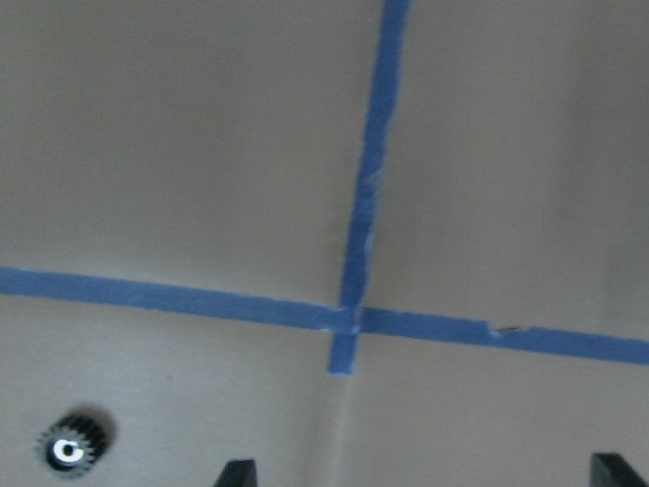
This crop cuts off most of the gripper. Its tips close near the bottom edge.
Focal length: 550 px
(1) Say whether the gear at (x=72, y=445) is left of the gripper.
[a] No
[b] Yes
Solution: [b] Yes
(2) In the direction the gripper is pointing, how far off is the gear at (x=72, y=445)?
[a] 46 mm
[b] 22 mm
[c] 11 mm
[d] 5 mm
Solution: [a] 46 mm
